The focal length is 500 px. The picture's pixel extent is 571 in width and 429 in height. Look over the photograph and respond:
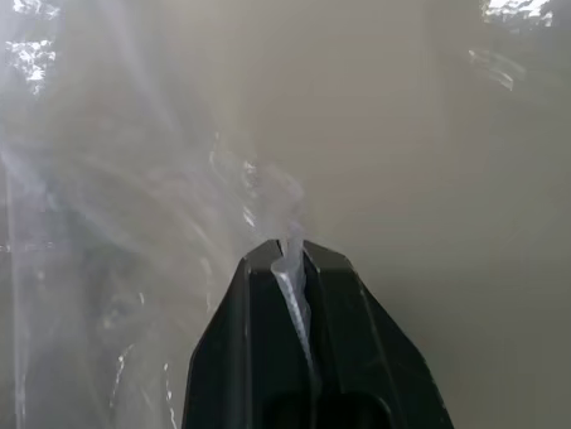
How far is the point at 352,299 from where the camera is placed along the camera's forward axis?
7.1cm

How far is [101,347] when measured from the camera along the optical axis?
0.116 m

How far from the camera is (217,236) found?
108mm

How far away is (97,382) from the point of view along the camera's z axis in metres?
0.113

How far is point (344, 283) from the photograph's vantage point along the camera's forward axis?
0.074 m

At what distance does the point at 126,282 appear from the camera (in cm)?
11.8

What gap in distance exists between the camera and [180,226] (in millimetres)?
113

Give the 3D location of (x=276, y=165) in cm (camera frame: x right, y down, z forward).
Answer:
(-0.2, -1.0, 10.7)

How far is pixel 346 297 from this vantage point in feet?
0.235

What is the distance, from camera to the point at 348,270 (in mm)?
76

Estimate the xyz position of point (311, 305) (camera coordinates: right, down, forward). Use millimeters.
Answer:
(4, 13, 73)

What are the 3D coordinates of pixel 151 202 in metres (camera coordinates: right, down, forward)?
(-0.032, -0.003, 0.116)
